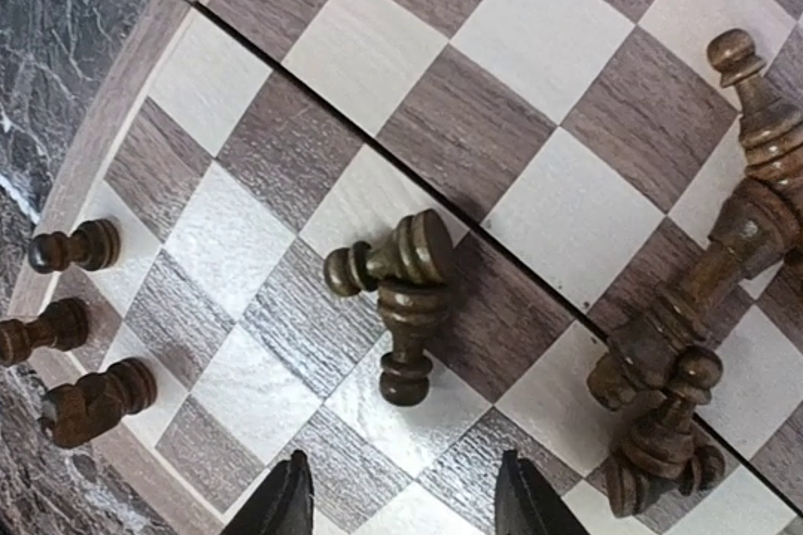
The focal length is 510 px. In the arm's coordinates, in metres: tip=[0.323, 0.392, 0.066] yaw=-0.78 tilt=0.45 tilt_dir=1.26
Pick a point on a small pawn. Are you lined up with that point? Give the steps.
Small pawn: pixel (410, 309)
Spot straight below the gripper: (425, 433)
Gap right in the image ~ -0.001 m
Gap up in the image ~ 0.035 m
Image right, in the arm's axes = (cos(yaw), sin(yaw)) = (cos(-0.78), sin(-0.78)) = (0.711, -0.703)
Image up, in the arm's axes = (-sin(yaw), cos(yaw)) = (0.703, 0.711)
Move = gap right * image right + gap up * image up = -0.001 * (0.711, -0.703) + 0.035 * (0.703, 0.711) = (0.024, 0.026) m
Target = tip + move = (0.323, 0.392) + (0.024, 0.026) = (0.347, 0.418) m
Distance to move = sqrt(0.024**2 + 0.026**2) = 0.035 m
Lined up (within 0.02 m)? 0.035 >= 0.02, so no
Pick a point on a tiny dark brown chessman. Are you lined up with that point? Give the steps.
Tiny dark brown chessman: pixel (93, 246)
Spot straight below the gripper: (425, 433)
Gap right in the image ~ -0.093 m
Gap up in the image ~ 0.044 m
Image right, in the arm's axes = (cos(yaw), sin(yaw)) = (cos(-0.78), sin(-0.78)) = (0.711, -0.703)
Image up, in the arm's axes = (-sin(yaw), cos(yaw)) = (0.703, 0.711)
Move = gap right * image right + gap up * image up = -0.093 * (0.711, -0.703) + 0.044 * (0.703, 0.711) = (-0.035, 0.097) m
Target = tip + move = (0.323, 0.392) + (-0.035, 0.097) = (0.288, 0.489) m
Distance to move = sqrt((-0.035)**2 + 0.097**2) = 0.103 m
Lined up (within 0.02 m)? 0.103 >= 0.02, so no
